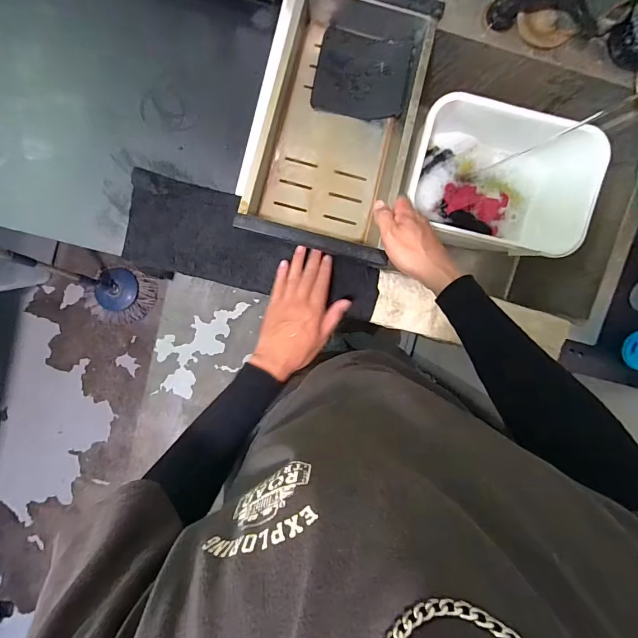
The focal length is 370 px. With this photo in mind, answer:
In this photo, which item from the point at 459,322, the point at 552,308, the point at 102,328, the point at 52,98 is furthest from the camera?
the point at 102,328

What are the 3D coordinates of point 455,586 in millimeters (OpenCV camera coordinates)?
(60, 121, 182)

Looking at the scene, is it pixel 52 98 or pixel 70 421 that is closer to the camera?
pixel 52 98

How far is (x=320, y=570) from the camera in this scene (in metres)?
0.185

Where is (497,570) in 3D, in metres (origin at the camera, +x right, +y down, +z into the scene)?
(0.081, 0.117, 0.189)

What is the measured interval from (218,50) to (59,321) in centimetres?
131.3

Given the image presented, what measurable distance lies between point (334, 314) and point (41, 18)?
0.583m

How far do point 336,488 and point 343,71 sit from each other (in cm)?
55.6

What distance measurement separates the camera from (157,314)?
4.623ft

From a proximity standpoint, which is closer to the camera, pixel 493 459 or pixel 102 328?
pixel 493 459

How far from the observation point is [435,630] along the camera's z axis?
0.543ft

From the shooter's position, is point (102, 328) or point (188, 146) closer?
point (188, 146)

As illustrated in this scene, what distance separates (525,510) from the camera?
22.6 cm

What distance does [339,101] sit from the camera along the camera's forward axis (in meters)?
0.531

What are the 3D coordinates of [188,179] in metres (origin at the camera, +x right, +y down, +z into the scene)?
(-0.193, -0.204, 0.508)

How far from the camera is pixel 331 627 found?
0.537ft

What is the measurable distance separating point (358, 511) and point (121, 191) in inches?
20.11

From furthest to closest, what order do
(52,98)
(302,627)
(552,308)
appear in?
1. (552,308)
2. (52,98)
3. (302,627)

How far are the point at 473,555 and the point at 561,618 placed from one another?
0.036 meters

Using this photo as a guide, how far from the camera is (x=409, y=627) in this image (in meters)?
0.166

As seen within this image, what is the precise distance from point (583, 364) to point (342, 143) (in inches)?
20.31

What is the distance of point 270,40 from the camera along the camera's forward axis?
493mm

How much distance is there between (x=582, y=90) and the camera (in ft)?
1.932
